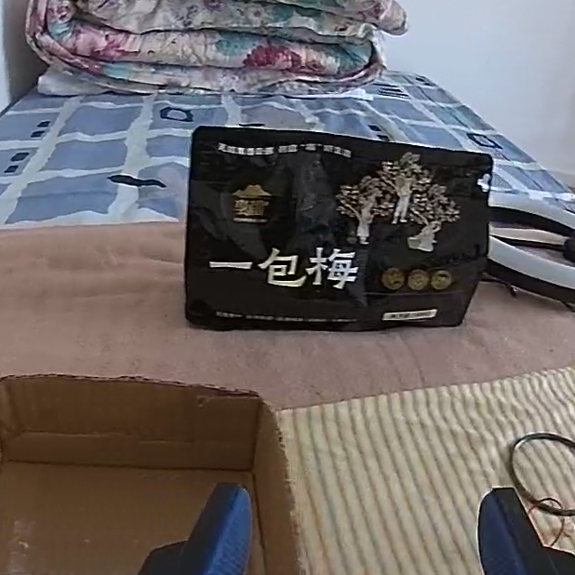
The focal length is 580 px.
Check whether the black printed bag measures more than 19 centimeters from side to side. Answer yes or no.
no
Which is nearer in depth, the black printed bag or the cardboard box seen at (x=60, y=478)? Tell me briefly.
Closer: the cardboard box
